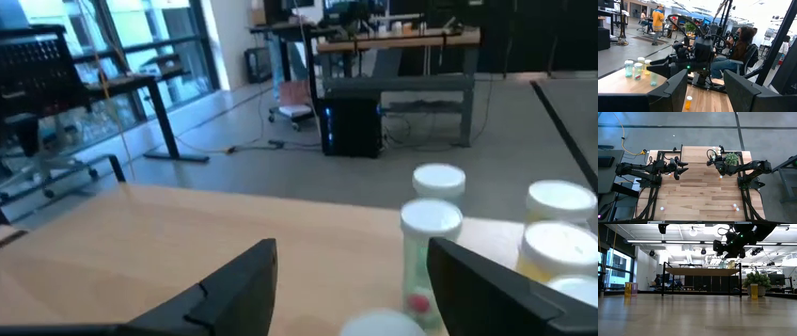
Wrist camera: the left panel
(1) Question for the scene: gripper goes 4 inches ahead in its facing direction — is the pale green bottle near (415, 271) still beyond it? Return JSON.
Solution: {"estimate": false}
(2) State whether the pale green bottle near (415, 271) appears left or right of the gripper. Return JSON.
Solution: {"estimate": "right"}
